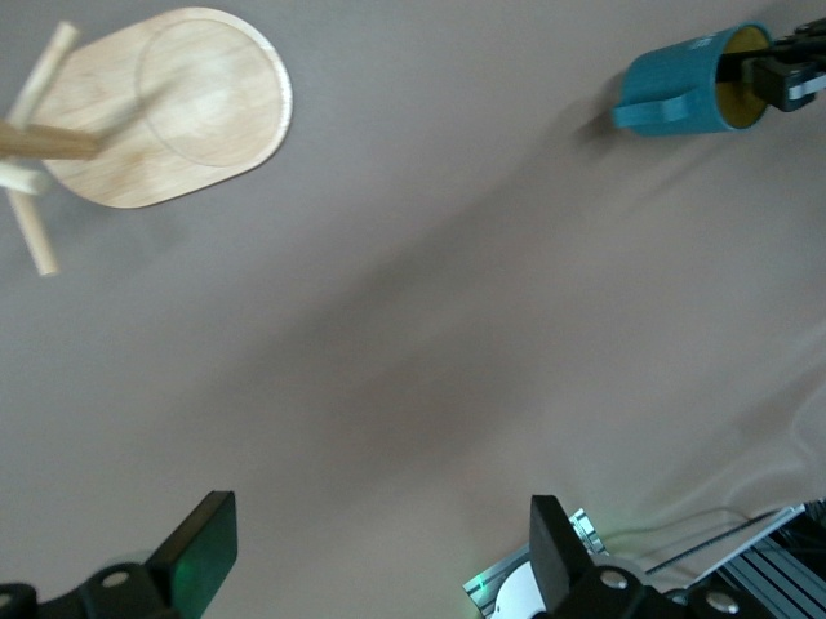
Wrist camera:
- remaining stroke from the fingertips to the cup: 29.0 cm
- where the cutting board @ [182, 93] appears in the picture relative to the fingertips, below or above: above
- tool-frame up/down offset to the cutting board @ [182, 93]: up by 22.9 cm
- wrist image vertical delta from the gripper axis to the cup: up by 23.1 cm
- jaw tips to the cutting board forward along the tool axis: 28.5 cm
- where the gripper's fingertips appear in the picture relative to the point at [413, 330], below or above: below
